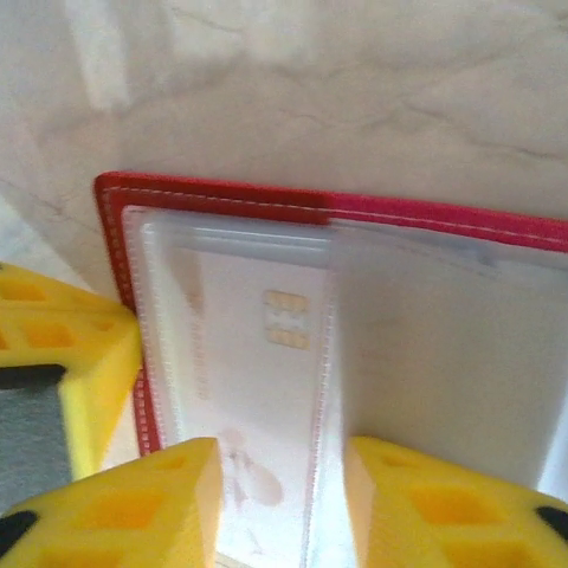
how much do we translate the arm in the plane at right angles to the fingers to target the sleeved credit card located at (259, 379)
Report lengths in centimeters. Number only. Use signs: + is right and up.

(-0.5, 0.9)

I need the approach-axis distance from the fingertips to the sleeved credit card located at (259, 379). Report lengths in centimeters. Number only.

1.5

